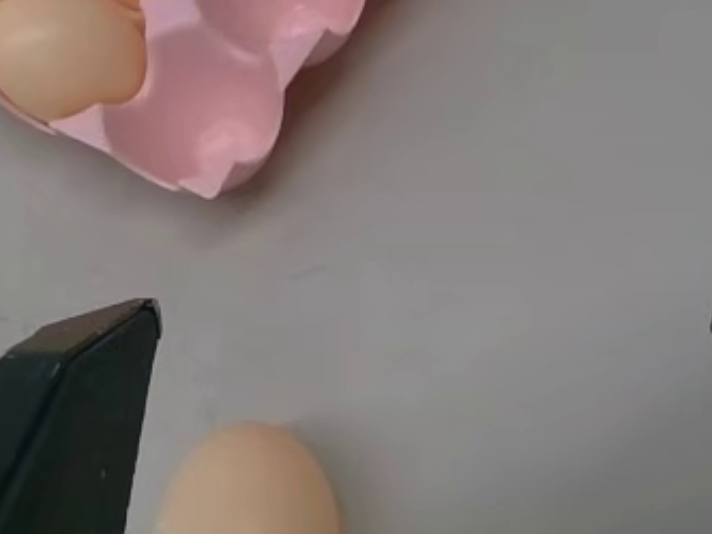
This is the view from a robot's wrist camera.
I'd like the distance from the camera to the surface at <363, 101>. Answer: 24.4cm.
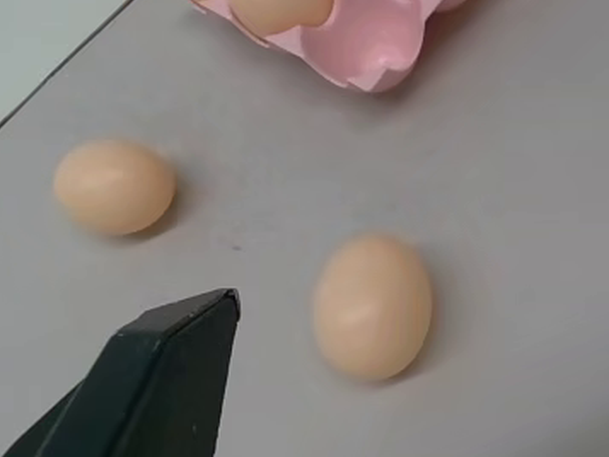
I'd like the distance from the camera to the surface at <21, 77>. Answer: 36.8cm.
